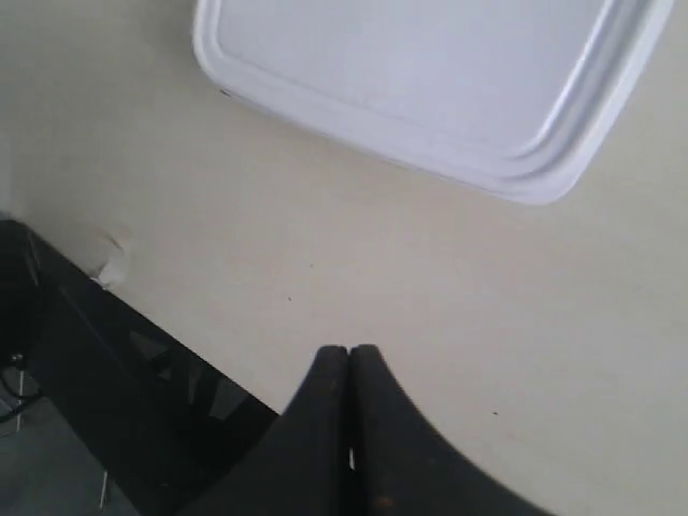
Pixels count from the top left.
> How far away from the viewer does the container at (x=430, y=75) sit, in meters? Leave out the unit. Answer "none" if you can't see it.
0.201
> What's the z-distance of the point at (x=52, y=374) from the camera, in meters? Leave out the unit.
0.482
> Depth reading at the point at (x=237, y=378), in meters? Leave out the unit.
0.358
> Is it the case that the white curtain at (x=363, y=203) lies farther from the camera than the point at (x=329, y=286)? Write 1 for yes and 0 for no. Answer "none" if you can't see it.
none
